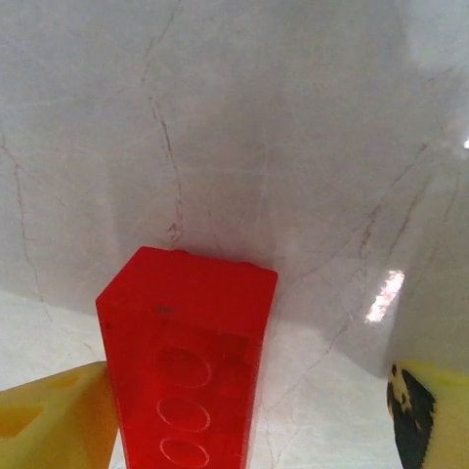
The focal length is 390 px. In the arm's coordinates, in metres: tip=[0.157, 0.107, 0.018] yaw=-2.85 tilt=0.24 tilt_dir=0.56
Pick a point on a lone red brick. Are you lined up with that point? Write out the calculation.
Lone red brick: at (189, 362)
Spot straight below the gripper: (253, 380)
Offset right in the image ≈ -0.010 m
Offset up in the image ≈ 0.018 m
Image right, in the arm's axes = (cos(yaw), sin(yaw)) = (cos(-2.85), sin(-2.85)) = (-0.958, -0.287)
Image up, in the arm's axes = (-sin(yaw), cos(yaw)) = (0.287, -0.958)
Move = offset right × image right + offset up × image up = -0.010 × (-0.958, -0.287) + 0.018 × (0.287, -0.958) = (0.015, -0.014) m
Goal = tip + move = (0.157, 0.107) + (0.015, -0.014) = (0.172, 0.093) m
Distance to move = √(0.015² + (-0.014)²) = 0.021 m
Lined up (within 0.02 m)? 0.021 ≥ 0.02, so no
